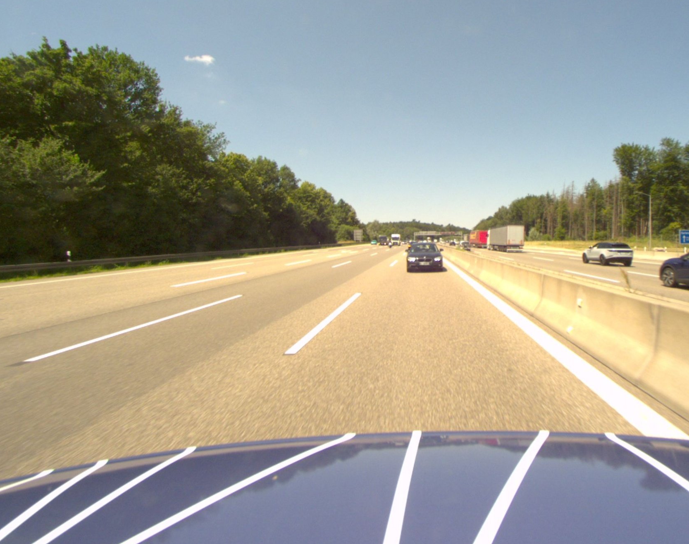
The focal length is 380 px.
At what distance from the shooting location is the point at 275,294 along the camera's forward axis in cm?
1293

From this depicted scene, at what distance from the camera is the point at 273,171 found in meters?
67.1

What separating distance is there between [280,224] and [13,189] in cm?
4519

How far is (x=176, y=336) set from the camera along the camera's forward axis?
785 centimetres

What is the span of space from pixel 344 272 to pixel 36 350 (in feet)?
46.4

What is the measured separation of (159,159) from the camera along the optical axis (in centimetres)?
4781

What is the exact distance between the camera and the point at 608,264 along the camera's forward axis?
26.0m

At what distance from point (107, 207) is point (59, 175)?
13.1 feet

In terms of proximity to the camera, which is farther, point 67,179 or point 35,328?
point 67,179

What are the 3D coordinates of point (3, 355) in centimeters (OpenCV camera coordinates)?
(-522, 127, 731)

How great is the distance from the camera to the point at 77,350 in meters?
7.28

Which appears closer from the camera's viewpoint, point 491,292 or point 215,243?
point 491,292

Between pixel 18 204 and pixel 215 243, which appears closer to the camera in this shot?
pixel 18 204

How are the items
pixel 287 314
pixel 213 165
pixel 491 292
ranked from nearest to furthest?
pixel 287 314 < pixel 491 292 < pixel 213 165

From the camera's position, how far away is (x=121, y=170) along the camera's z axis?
108ft

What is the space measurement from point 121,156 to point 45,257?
37.0 feet

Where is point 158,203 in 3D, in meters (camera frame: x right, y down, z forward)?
(-16.39, -6.58, 38.51)

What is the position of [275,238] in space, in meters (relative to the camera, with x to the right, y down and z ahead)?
(-10.33, -5.75, 64.47)

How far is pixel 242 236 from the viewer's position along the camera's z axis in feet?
192

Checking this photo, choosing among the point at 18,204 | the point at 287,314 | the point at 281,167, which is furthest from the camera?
the point at 281,167

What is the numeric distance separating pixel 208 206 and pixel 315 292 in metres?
37.2

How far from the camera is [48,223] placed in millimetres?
29206

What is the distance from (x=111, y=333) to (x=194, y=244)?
3869 cm
